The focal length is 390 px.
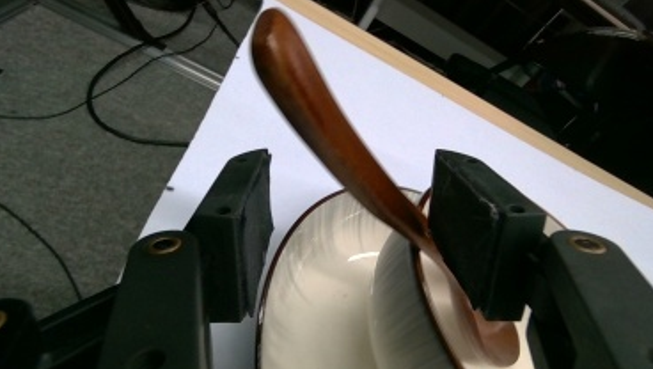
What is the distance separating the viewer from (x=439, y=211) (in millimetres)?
103

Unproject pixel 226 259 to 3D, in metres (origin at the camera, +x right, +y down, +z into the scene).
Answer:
(-0.020, 0.015, 0.078)

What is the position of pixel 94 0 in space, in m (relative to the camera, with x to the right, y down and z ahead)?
(-0.734, -0.582, 1.206)

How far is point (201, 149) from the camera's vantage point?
0.197 m

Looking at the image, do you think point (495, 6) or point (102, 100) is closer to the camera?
point (102, 100)

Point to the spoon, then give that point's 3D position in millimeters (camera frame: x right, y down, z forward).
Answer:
(341, 146), at (3, -7, 73)

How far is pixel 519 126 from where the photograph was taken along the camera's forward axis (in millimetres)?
507

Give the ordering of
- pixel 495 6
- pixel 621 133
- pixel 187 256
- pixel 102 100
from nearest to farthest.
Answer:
pixel 187 256 < pixel 102 100 < pixel 621 133 < pixel 495 6

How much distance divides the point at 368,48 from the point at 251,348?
35.5cm

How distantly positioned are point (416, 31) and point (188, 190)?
170.1cm

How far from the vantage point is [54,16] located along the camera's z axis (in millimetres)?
1100

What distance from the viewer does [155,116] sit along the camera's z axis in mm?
1060

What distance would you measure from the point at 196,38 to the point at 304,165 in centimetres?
133.0

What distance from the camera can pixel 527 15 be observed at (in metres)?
1.748

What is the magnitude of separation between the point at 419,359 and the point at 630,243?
1.347 ft

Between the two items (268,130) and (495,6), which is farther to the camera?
(495,6)

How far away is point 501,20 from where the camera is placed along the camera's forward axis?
1.751 metres

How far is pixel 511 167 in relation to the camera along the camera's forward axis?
0.370 m
